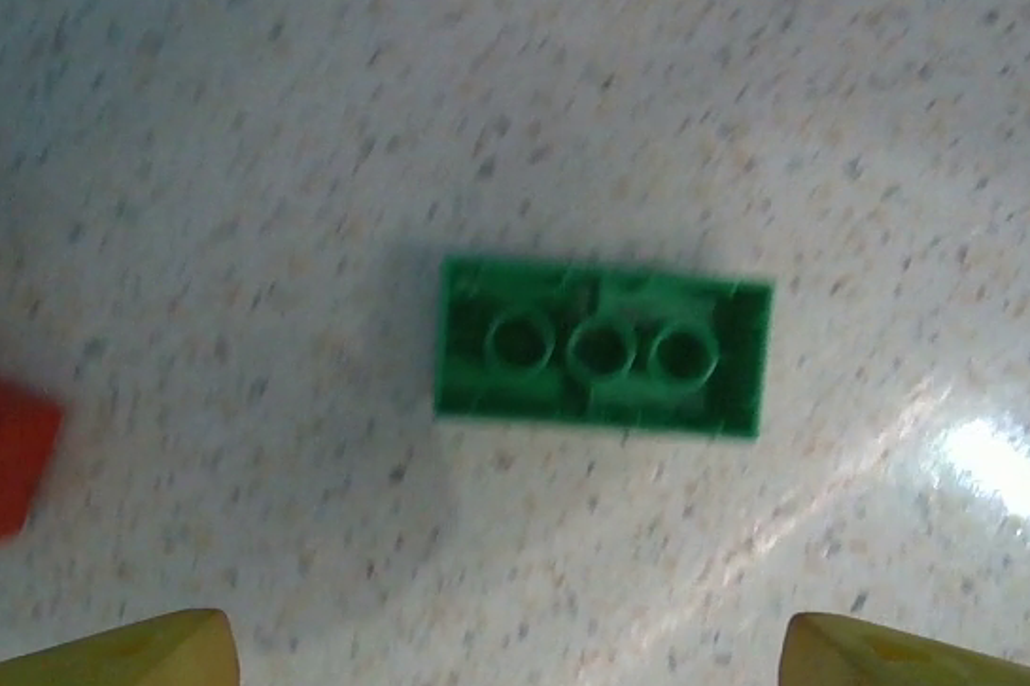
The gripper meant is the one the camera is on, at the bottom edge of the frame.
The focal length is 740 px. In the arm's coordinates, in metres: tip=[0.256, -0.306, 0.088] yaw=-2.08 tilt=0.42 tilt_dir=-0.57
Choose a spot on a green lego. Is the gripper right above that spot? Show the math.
Green lego: pixel (603, 350)
Spot straight below the gripper: (497, 514)
Gap right in the image ≈ 0.020 m
Gap up in the image ≈ 0.038 m
Image right, in the arm's axes = (cos(yaw), sin(yaw)) = (cos(-2.08), sin(-2.08)) = (-0.487, -0.873)
Image up, in the arm's axes = (-sin(yaw), cos(yaw)) = (0.873, -0.487)
Move = gap right · image right + gap up · image up = 0.020 · (-0.487, -0.873) + 0.038 · (0.873, -0.487) = (0.023, -0.036) m
New position = tip + move = (0.256, -0.306) + (0.023, -0.036) = (0.279, -0.342) m
Distance to move = √(0.023² + (-0.036)²) = 0.043 m
Lined up (within 0.02 m)? 0.043 ≥ 0.02, so no
